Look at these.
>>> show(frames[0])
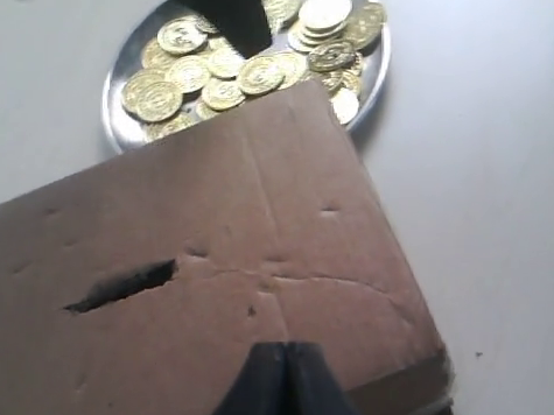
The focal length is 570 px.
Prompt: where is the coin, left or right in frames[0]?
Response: left

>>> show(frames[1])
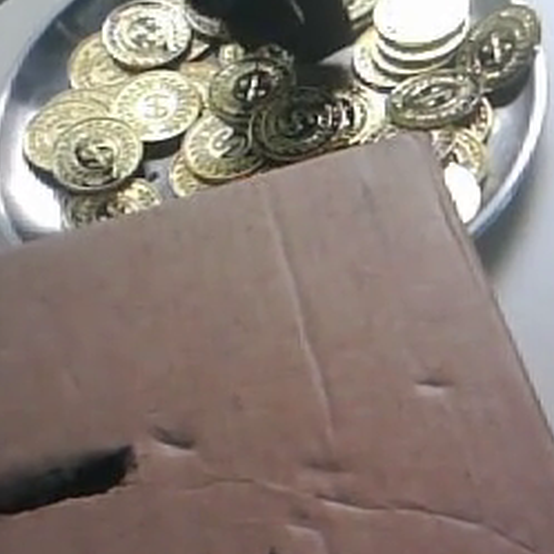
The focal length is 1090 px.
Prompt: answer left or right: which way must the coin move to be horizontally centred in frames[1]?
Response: right

